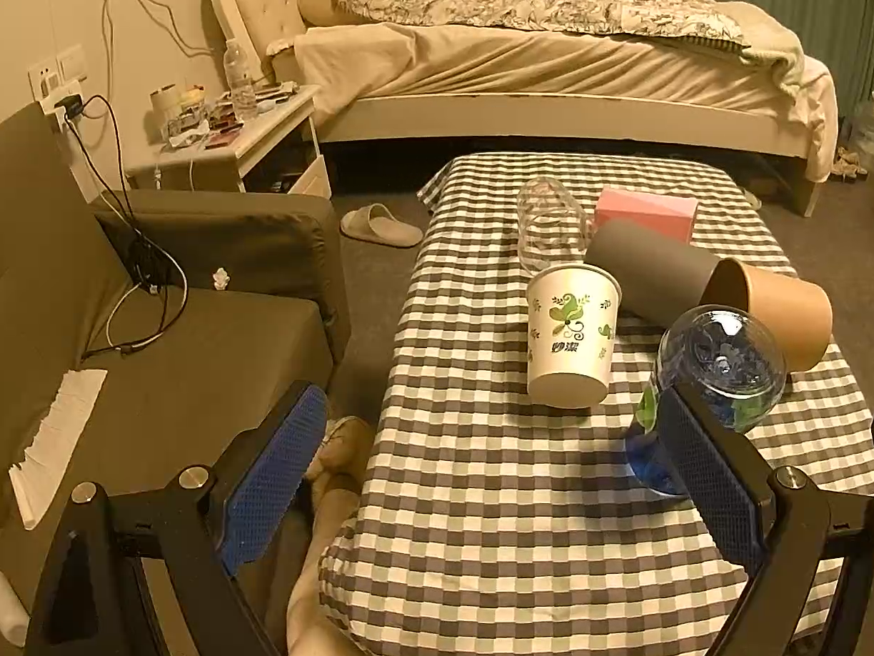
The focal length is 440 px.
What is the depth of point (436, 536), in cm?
22.2
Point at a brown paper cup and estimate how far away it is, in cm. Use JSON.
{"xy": [794, 309], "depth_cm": 25.8}
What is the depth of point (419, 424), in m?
0.285
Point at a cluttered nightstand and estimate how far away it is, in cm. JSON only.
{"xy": [290, 167], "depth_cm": 129.2}
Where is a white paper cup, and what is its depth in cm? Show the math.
Pixel: (572, 299)
Opposite edges: (573, 264), (573, 407)
Span in the image = 407 - 264 = 143 px
Actual span ~ 9.8 cm
Depth = focal length * actual span / span in the image = 440 * 9.8 / 143 = 30.2 cm
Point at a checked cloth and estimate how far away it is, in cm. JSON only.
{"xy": [505, 557], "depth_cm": 21.2}
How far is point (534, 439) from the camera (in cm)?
27.5
